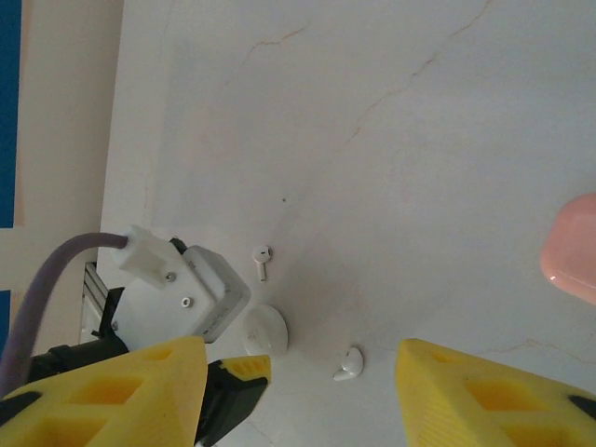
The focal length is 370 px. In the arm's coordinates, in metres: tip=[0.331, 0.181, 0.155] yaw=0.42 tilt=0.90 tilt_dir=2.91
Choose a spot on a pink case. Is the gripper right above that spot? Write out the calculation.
Pink case: pixel (573, 247)
Where the gripper would land: (490, 293)
Error right in the picture ≈ 0.039 m
Error up in the picture ≈ 0.025 m
Picture right, in the arm's axes = (cos(yaw), sin(yaw)) = (cos(0.42), sin(0.42)) = (0.913, 0.408)
Picture up, in the arm's axes = (-sin(yaw), cos(yaw)) = (-0.408, 0.913)
Move = error right × picture right + error up × picture up = 0.039 × (0.913, 0.408) + 0.025 × (-0.408, 0.913) = (0.025, 0.039) m
Target = tip + move = (0.331, 0.181) + (0.025, 0.039) = (0.356, 0.220) m
Distance to move = √(0.025² + 0.039²) = 0.046 m
Lined up (within 0.02 m)? 0.046 ≥ 0.02, so no
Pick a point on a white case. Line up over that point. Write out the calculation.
White case: pixel (264, 331)
Where the gripper would land: (490, 293)
Error right in the picture ≈ -0.171 m
Error up in the picture ≈ -0.050 m
Picture right, in the arm's axes = (cos(yaw), sin(yaw)) = (cos(0.42), sin(0.42)) = (0.913, 0.408)
Picture up, in the arm's axes = (-sin(yaw), cos(yaw)) = (-0.408, 0.913)
Move = error right × picture right + error up × picture up = -0.171 × (0.913, 0.408) + (-0.050) × (-0.408, 0.913) = (-0.136, -0.115) m
Target = tip + move = (0.331, 0.181) + (-0.136, -0.115) = (0.195, 0.066) m
Distance to move = √((-0.136)² + (-0.115)²) = 0.178 m
Lined up before the move (within 0.02 m)? 0.178 ≥ 0.02, so no
